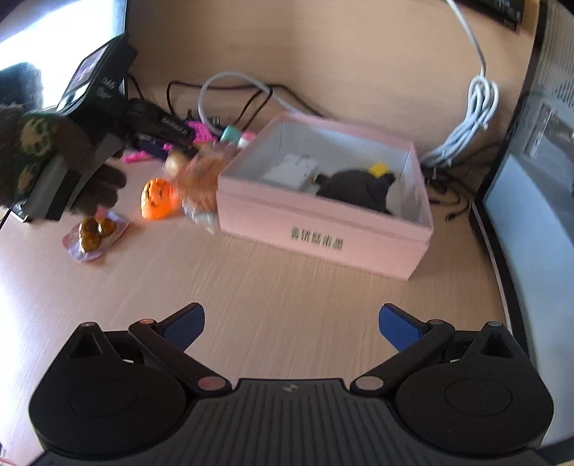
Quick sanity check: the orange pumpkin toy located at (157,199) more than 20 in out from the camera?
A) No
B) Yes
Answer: A
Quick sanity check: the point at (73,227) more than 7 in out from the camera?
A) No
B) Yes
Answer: B
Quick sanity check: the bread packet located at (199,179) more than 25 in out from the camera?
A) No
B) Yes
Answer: A
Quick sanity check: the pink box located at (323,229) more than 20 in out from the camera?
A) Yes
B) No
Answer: B
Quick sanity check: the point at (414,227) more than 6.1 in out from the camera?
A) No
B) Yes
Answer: B
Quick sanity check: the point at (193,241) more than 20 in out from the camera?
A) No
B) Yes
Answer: A
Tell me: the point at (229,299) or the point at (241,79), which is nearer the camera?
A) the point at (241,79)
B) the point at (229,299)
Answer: B
